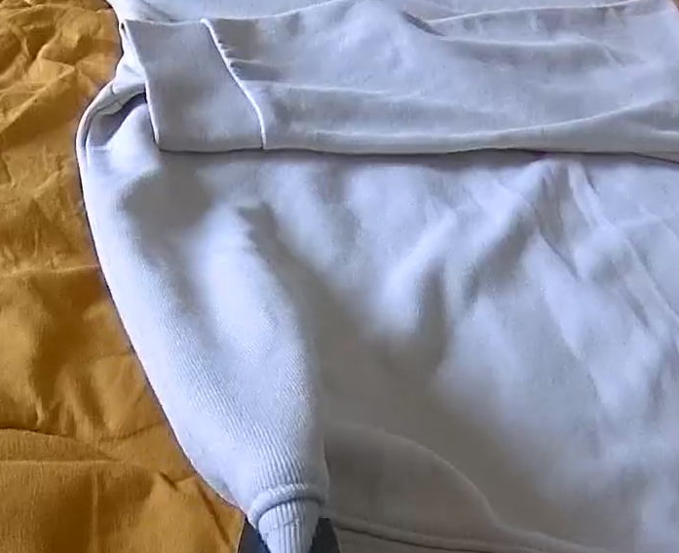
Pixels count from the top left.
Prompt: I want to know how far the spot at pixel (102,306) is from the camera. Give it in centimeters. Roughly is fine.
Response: 27cm, roughly.

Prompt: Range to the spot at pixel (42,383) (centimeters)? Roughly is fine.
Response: It's roughly 24cm from the lens.

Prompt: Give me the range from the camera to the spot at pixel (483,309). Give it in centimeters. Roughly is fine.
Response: That's 30cm.

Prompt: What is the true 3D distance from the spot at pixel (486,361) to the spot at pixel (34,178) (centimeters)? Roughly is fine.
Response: Roughly 21cm.

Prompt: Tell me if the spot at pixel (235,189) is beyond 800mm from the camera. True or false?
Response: false

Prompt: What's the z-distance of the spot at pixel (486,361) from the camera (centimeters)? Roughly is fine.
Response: Its depth is about 28cm.

